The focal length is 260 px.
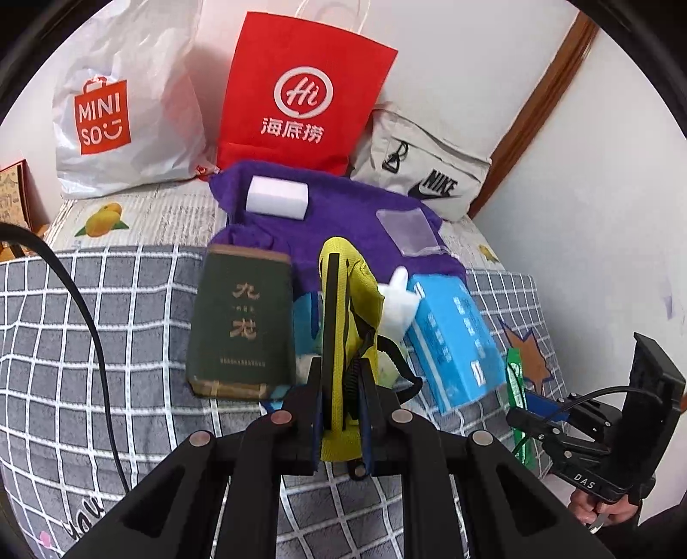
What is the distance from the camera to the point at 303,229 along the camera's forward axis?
0.34 m

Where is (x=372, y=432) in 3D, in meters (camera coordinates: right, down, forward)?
(0.011, 0.043, 0.077)

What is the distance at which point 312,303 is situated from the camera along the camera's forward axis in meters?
0.29

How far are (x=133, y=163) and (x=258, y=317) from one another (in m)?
0.28

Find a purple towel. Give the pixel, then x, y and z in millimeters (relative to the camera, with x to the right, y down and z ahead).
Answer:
(344, 215), at (8, -130, 400)

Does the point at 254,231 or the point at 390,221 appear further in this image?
the point at 390,221

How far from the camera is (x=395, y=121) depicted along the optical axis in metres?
0.39

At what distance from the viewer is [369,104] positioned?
12.92 inches

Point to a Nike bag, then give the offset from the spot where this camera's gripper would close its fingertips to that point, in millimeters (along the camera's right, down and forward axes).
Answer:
(425, 172), offset (164, -274, 311)

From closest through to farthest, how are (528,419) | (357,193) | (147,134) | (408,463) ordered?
1. (408,463)
2. (528,419)
3. (147,134)
4. (357,193)

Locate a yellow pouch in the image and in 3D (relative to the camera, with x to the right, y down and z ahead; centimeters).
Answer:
(344,310), at (0.2, 0.4, 10.5)

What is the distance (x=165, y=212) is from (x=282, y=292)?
23.1cm

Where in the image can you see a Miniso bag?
(125, 108)

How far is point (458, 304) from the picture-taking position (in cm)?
29.1

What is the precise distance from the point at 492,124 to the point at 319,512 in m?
0.89

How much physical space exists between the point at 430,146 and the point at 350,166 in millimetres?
163

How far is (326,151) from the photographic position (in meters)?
0.39

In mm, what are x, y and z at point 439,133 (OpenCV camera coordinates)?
(206, -339, 434)

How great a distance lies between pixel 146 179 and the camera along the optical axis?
26.6 centimetres

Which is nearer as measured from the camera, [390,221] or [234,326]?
[234,326]

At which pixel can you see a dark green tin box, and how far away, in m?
(241, 327), 0.178 m

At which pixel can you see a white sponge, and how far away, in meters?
(277, 200), 0.323 meters

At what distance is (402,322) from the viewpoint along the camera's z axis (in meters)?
0.28
